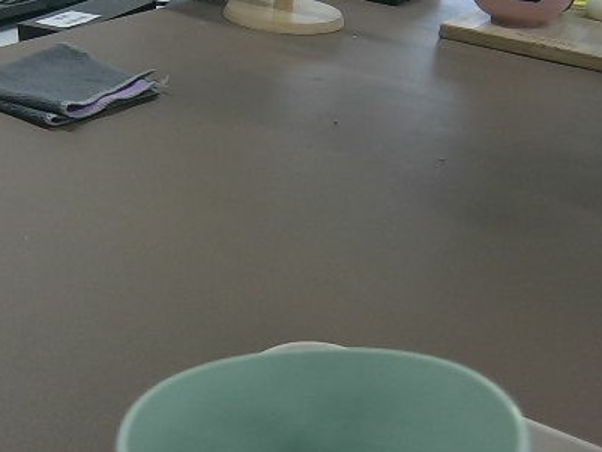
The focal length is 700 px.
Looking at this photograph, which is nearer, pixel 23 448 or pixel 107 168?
pixel 23 448

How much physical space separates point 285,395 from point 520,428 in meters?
0.057

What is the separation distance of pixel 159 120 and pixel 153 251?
18.6 centimetres

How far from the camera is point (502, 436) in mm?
152

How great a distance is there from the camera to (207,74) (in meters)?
0.638

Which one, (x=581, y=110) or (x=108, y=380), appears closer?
(x=108, y=380)

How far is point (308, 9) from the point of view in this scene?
0.854m

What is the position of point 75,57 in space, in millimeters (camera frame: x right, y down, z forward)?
(-200, -149, 604)

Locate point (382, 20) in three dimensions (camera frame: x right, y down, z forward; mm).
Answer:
(104, -265, 893)

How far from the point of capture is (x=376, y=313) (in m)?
0.347

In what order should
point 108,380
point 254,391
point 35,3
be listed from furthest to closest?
point 35,3
point 108,380
point 254,391

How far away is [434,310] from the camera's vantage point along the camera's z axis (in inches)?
13.92

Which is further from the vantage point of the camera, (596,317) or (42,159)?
(42,159)

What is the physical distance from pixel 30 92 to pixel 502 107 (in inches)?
15.89

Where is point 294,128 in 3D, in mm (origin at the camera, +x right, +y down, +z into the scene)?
(-5, -77, 545)

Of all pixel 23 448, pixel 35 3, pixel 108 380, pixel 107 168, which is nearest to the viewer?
pixel 23 448

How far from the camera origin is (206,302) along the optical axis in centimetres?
34.0

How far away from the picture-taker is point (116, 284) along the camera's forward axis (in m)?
0.345

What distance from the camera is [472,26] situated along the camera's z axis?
0.828 meters

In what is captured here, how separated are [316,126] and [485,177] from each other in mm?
137

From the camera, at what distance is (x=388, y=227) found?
0.422m

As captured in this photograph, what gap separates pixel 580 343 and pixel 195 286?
0.187 m

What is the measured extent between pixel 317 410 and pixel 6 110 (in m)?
0.425
